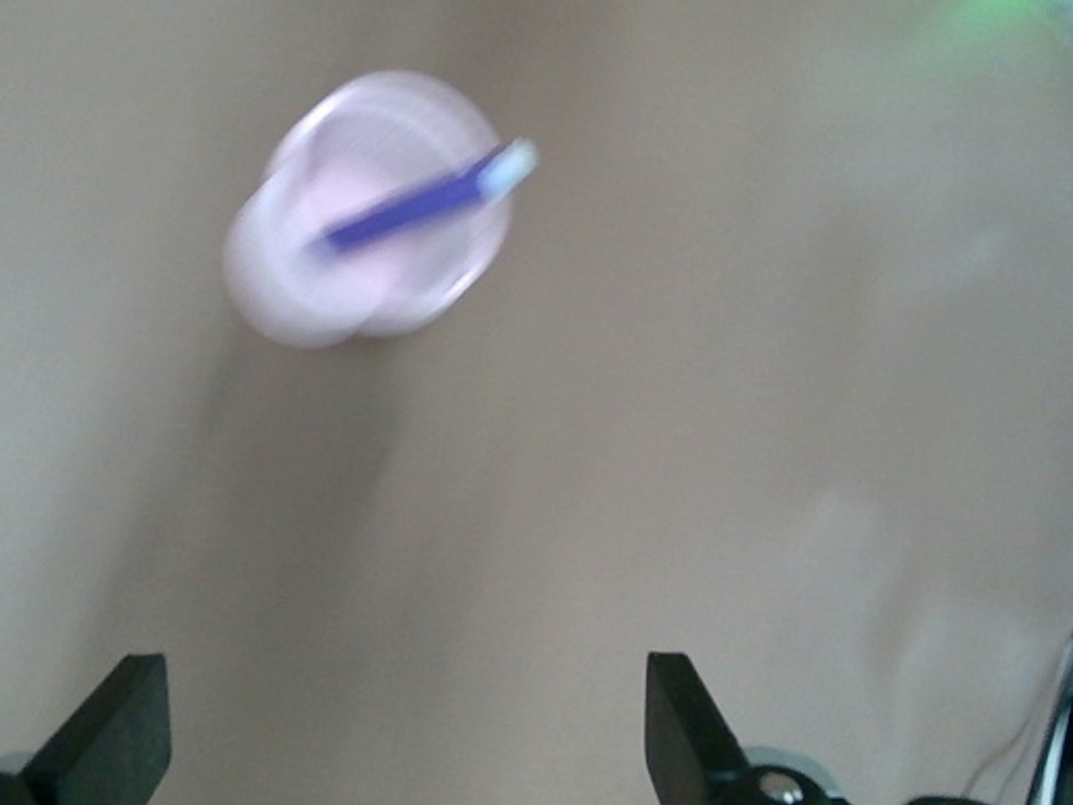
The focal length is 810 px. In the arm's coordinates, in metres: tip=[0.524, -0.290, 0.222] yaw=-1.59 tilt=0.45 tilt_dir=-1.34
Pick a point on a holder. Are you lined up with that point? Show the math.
Holder: pixel (287, 262)
Going straight down, the gripper lands at: (228, 512)
Error right in the image ≈ 0.022 m
Error up in the image ≈ 0.111 m
Image right, in the arm's axes = (cos(yaw), sin(yaw)) = (cos(-1.59), sin(-1.59)) = (-0.019, -1.000)
Image up, in the arm's axes = (-sin(yaw), cos(yaw)) = (1.000, -0.019)
Move = error right × image right + error up × image up = 0.022 × (-0.019, -1.000) + 0.111 × (1.000, -0.019) = (0.111, -0.024) m
Goal = tip + move = (0.524, -0.290) + (0.111, -0.024) = (0.635, -0.314) m
Length of the move = √(0.111² + (-0.024)²) = 0.114 m
Lined up (within 0.02 m)? 0.114 ≥ 0.02, so no
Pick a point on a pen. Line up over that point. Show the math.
Pen: pixel (413, 205)
Going straight down, the gripper lands at: (228, 512)
Error right in the image ≈ 0.066 m
Error up in the image ≈ 0.132 m
Image right, in the arm's axes = (cos(yaw), sin(yaw)) = (cos(-1.59), sin(-1.59)) = (-0.019, -1.000)
Image up, in the arm's axes = (-sin(yaw), cos(yaw)) = (1.000, -0.019)
Move = error right × image right + error up × image up = 0.066 × (-0.019, -1.000) + 0.132 × (1.000, -0.019) = (0.131, -0.069) m
Goal = tip + move = (0.524, -0.290) + (0.131, -0.069) = (0.655, -0.359) m
Length of the move = √(0.131² + (-0.069)²) = 0.148 m
Already lined up (within 0.02 m)? 0.148 ≥ 0.02, so no
